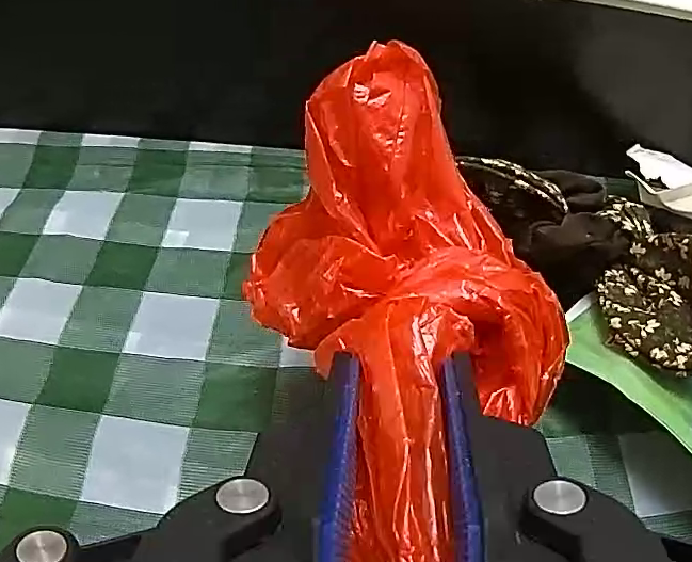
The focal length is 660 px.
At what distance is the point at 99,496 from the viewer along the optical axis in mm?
189

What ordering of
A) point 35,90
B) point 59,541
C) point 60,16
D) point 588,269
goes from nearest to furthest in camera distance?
point 59,541, point 588,269, point 60,16, point 35,90

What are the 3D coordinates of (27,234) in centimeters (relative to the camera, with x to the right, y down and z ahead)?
(-14.6, -1.8, 27.5)

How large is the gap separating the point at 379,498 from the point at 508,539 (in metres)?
0.039

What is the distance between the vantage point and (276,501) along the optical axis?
7.8 cm

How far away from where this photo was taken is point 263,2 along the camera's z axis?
0.876 ft

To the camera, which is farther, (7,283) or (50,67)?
(50,67)

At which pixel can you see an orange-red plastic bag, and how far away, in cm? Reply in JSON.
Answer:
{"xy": [393, 195], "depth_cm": 15.4}

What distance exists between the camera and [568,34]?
0.262 m

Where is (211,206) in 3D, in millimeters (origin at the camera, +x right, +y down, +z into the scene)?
(-62, -33, 295)

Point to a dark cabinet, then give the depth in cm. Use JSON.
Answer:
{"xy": [298, 46], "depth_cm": 28.0}

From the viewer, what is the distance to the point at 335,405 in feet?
0.339

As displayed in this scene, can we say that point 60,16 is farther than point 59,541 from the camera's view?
Yes

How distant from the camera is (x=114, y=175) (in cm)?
30.5

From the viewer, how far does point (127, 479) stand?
195 mm

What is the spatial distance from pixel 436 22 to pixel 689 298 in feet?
0.516

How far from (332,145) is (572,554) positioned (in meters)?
0.116

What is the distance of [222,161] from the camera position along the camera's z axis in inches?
12.24

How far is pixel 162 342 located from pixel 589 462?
6.14 inches
